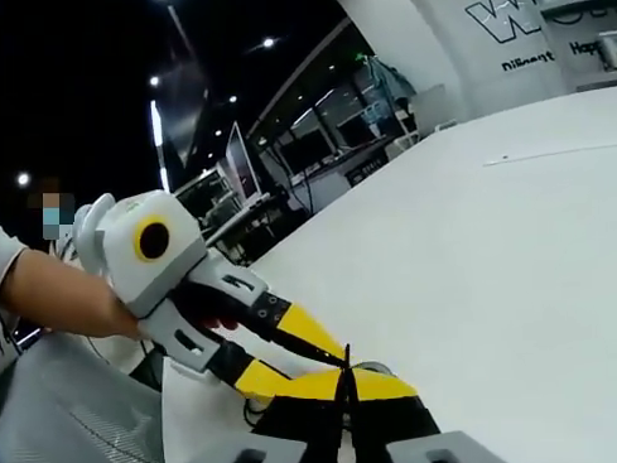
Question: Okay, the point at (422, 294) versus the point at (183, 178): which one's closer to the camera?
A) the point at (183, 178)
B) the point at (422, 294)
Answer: B

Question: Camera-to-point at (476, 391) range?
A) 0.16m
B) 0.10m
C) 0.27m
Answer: B

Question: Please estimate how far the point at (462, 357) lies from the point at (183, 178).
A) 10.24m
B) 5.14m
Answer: B

